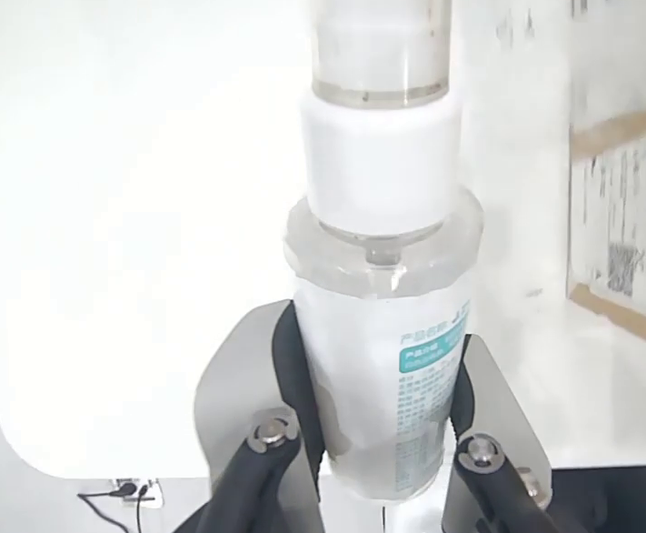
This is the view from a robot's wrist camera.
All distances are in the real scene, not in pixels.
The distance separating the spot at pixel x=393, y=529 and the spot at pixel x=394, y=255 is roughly seventy-four centimetres.
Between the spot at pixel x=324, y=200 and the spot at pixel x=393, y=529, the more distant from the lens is the spot at pixel x=393, y=529.
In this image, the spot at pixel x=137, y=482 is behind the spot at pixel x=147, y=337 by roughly seventy-two centimetres.
